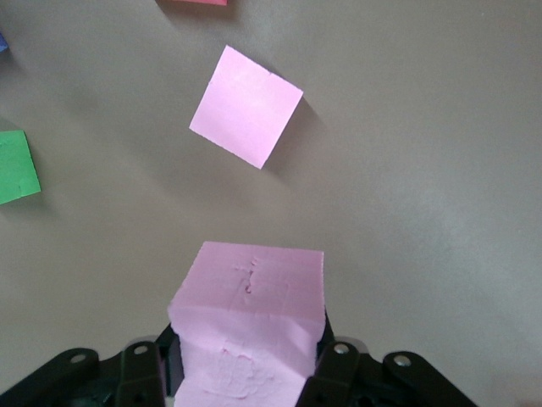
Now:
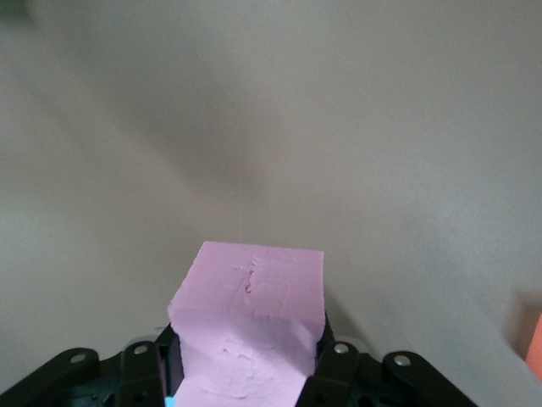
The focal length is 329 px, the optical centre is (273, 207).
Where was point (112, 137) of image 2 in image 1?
[137, 302]
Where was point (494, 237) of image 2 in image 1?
[496, 362]
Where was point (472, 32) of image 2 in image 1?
[460, 207]
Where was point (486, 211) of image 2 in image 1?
[486, 342]
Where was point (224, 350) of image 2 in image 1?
moved
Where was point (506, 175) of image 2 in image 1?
[501, 314]
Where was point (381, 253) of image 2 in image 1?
hidden
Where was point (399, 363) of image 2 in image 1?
on the gripper
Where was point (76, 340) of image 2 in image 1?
out of view
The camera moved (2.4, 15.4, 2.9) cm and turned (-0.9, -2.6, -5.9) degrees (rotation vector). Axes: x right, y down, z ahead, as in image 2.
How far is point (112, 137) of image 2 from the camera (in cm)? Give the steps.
Match in image 1: (137, 302)
Lens distortion: small
Corrected for the turn = (137, 302) rotated by (0.9, 2.6, 5.9) degrees = (146, 281)
Disparity in y = 281 − 137 = 144 px
Pixels from centre = 281 − 207 = 74 px
Depth = (focal length × move down − pixels from centre × move ahead) / disparity = (329 × 15.4 − 74 × 2.9) / 144 = (5066.6 − 214.6) / 144 = 4852 / 144 = 33.7 cm
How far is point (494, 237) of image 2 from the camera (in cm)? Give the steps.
Match in image 1: (496, 362)
Lens distortion: small
Corrected for the turn = (496, 362) rotated by (0.9, 2.6, 5.9) degrees = (499, 384)
Disparity in y = 384 − 237 = 147 px
Pixels from centre = 384 − 207 = 177 px
Depth = (focal length × move down − pixels from centre × move ahead) / disparity = (329 × 15.4 − 177 × 2.9) / 147 = (5066.6 − 513.3) / 147 = 4553.3 / 147 = 31.0 cm
